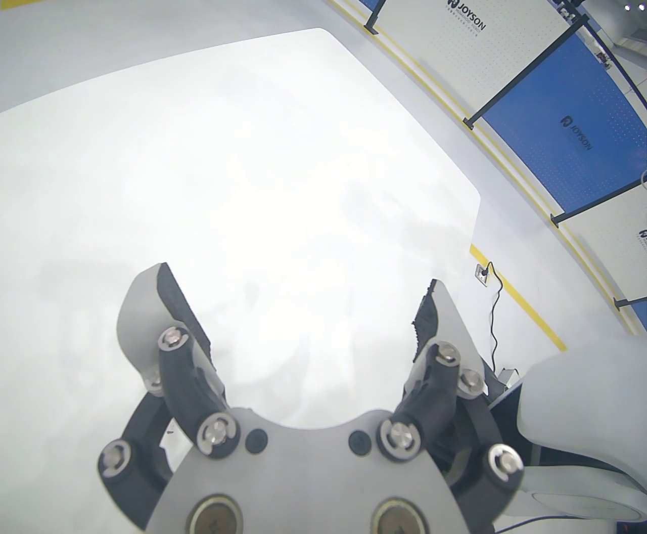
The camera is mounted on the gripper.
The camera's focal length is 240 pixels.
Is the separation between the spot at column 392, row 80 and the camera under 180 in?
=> yes
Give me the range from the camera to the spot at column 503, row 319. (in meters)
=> That's 1.511 m.
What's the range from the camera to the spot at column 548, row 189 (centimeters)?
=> It's about 243.6 cm away.
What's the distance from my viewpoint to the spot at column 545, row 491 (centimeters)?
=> Roughly 33.0 cm from the viewpoint.
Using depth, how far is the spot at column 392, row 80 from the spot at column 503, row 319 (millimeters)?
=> 2200 mm or so.
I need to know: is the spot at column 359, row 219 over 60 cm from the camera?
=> no
